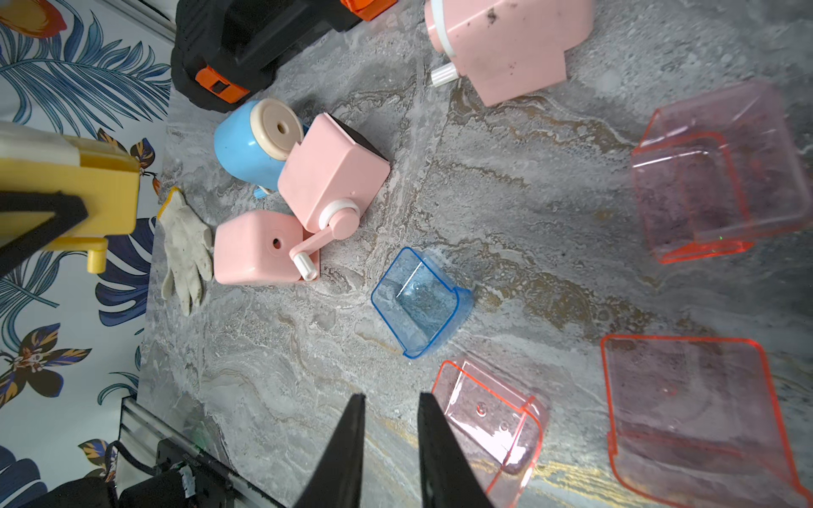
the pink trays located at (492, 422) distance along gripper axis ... 54 mm
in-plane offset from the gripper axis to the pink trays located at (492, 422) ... 62 mm to the right, 86 mm down
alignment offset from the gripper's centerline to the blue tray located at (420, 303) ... 19 mm to the right, 45 mm down
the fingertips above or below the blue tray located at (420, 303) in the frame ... below
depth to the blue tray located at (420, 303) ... 220 mm
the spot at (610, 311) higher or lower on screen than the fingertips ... higher
